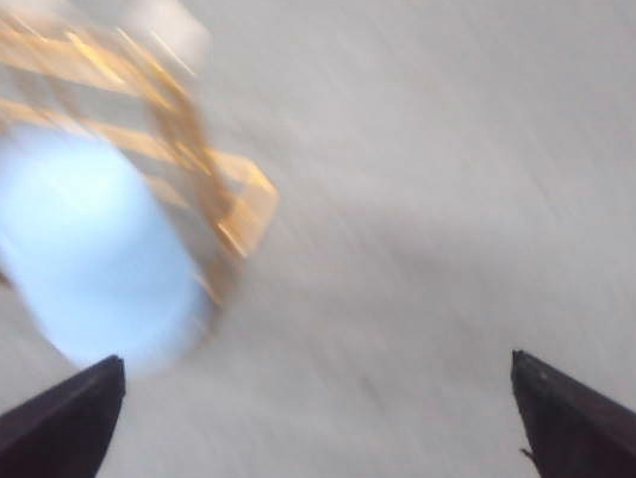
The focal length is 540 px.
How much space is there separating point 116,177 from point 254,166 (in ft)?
0.59

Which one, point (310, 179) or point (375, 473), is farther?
point (310, 179)

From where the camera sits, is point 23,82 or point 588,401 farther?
point 23,82

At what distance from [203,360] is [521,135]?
0.872 ft

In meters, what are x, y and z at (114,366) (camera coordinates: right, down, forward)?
(-0.043, 0.027, 0.115)

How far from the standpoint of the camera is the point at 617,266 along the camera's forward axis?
13.28 inches

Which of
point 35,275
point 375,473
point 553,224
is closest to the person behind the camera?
point 35,275

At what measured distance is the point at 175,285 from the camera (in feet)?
0.89

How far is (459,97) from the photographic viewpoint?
1.317ft

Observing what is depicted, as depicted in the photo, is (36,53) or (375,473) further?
(36,53)

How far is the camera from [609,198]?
0.36 m

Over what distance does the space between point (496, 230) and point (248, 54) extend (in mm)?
234

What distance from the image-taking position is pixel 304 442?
11.67 inches

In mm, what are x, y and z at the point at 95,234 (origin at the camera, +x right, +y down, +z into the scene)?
(-83, -2, 202)

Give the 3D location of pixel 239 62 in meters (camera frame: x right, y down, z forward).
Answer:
(-0.061, -0.138, 0.424)

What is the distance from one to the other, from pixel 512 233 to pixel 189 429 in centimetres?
23.2

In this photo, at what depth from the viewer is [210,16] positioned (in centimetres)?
44.8

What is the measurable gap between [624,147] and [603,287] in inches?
4.38

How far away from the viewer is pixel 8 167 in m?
0.20

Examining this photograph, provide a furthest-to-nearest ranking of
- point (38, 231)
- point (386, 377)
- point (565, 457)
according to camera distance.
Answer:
point (386, 377) → point (38, 231) → point (565, 457)

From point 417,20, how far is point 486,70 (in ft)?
0.24

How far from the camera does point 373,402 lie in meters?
0.30

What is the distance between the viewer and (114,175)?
0.20m
